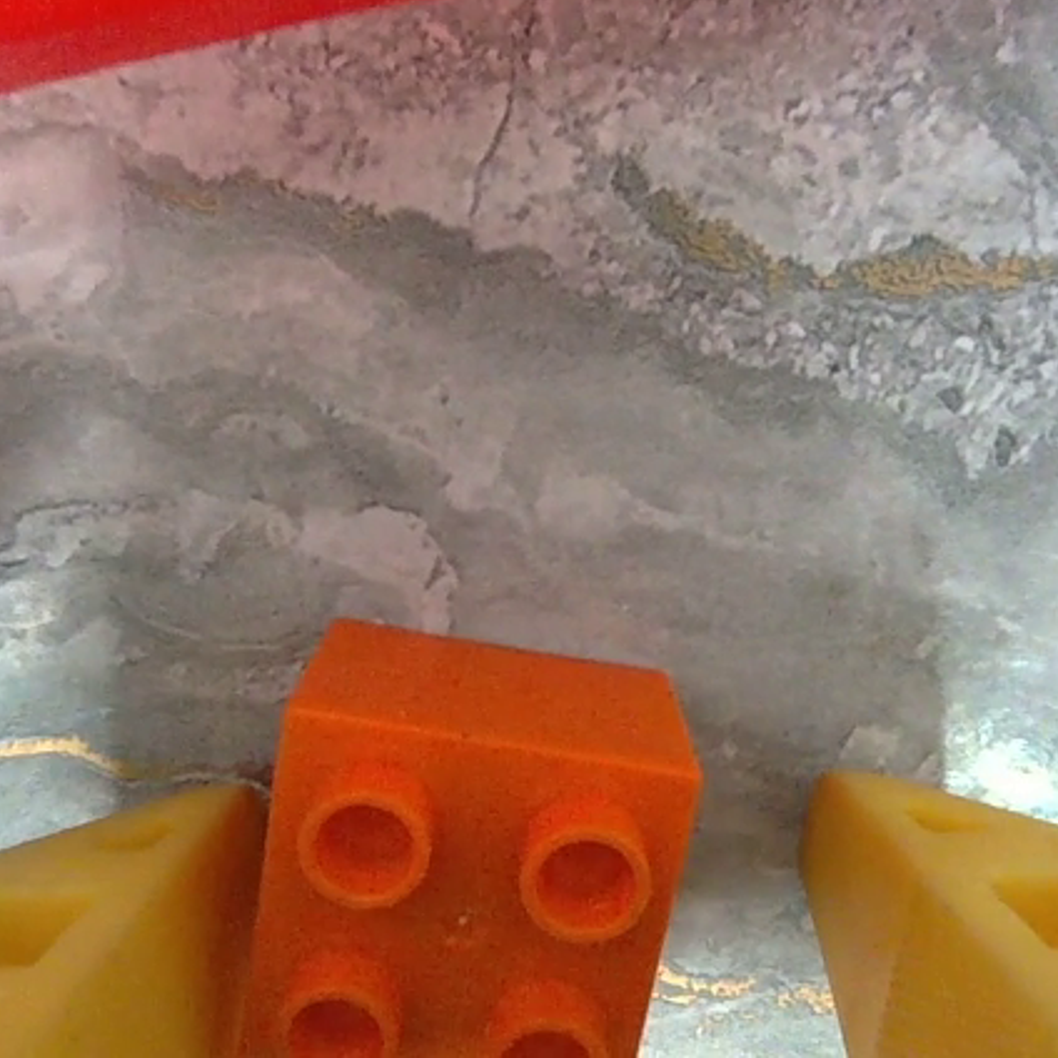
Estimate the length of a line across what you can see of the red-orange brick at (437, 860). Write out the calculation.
Physical span: about 3.1 cm
Edge pixels: (267, 835), (674, 896)
Span in the image = sqrt((674 - 267)^2 + (896 - 835)^2) = 412 px
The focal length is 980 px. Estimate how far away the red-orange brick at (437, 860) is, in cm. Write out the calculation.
Distance from the camera = focal length * physical span / span in the image = 980 * 3.1 / 412 = 7.4 cm
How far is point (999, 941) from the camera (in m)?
0.06
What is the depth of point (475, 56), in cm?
8.1
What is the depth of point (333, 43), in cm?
8.0
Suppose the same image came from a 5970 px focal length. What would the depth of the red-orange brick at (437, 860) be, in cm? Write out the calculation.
Distance from the camera = focal length * physical span / span in the image = 5970 * 3.1 / 412 = 44.9 cm
